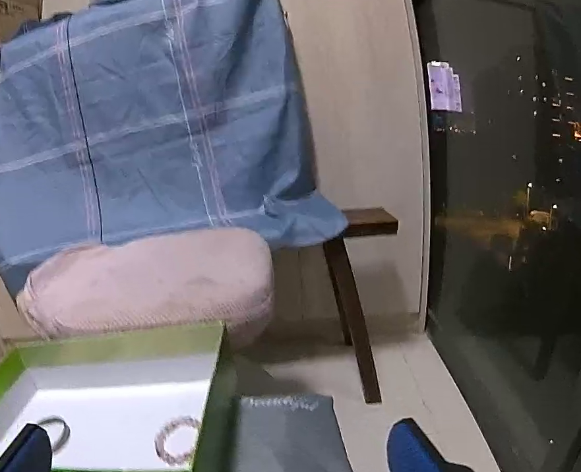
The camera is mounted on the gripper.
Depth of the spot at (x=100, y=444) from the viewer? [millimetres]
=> 328 mm
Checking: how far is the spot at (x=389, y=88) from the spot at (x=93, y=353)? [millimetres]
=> 999 mm
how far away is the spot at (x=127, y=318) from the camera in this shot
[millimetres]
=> 447 mm
